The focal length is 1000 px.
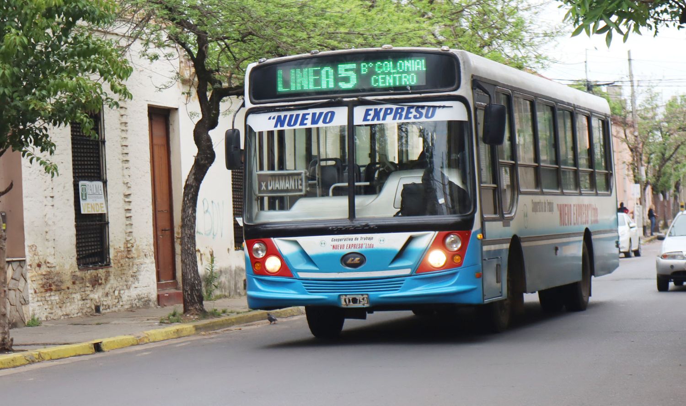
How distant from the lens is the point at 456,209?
1025 centimetres

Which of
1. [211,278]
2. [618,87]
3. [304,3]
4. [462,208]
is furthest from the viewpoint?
[618,87]

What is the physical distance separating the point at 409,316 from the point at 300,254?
4.78m

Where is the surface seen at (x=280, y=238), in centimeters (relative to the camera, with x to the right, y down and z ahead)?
(-66, 37, 1062)

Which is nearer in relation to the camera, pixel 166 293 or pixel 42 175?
pixel 42 175

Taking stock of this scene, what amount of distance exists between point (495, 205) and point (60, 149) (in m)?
7.39

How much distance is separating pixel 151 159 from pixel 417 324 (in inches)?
275

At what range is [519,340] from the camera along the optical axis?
10969 mm

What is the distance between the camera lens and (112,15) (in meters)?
12.9

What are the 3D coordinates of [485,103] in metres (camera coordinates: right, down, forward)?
(1.56, -1.09, 10.96)

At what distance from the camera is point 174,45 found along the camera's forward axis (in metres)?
18.3

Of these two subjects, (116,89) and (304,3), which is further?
(304,3)

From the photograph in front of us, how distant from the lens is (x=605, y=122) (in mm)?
16438

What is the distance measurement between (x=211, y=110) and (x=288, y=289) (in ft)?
17.2

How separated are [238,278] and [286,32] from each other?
780cm

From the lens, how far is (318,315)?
1179 centimetres

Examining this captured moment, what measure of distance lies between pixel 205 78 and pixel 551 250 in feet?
18.6

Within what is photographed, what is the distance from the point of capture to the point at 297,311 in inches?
656

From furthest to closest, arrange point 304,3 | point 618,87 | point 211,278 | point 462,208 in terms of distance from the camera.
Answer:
point 618,87 → point 211,278 → point 304,3 → point 462,208

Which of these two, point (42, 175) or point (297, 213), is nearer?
point (297, 213)

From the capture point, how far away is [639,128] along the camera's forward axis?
57.6 m

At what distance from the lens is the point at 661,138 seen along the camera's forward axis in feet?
192

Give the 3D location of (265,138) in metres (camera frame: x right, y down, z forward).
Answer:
(-0.84, -0.70, 10.73)
